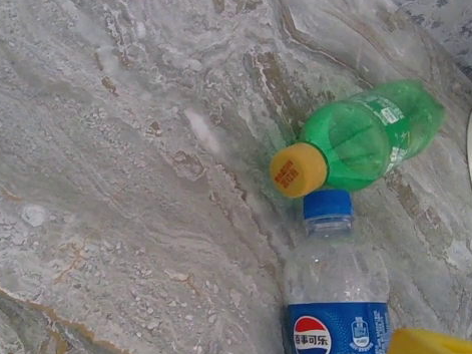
Q: If a conveyor moved the yellow screw cap at x=299, y=166 sideways until it reached the gripper, would it carry the yellow screw cap at x=299, y=166 right or left in the camera image?
A: left
Q: Suppose the picture is rotated 360 degrees. Which side of the gripper would the yellow screw cap at x=299, y=166 then be on, right or left?
A: right
Q: Which way must the camera pan, right or left, for the green bottle at x=359, y=136 to arrive at the middle of the frame?
A: right
